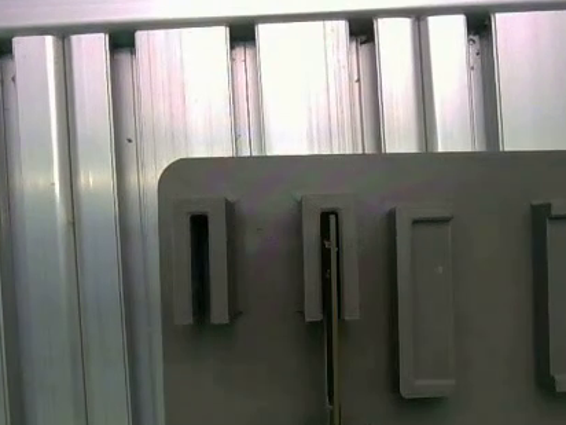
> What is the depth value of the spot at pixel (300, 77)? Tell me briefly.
It's roughly 184 mm from the lens.
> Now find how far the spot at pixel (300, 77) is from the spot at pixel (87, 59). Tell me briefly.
approx 71 mm
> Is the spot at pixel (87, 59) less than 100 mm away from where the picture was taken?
no
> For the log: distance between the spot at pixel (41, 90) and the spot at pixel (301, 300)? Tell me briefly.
About 111 mm apart.
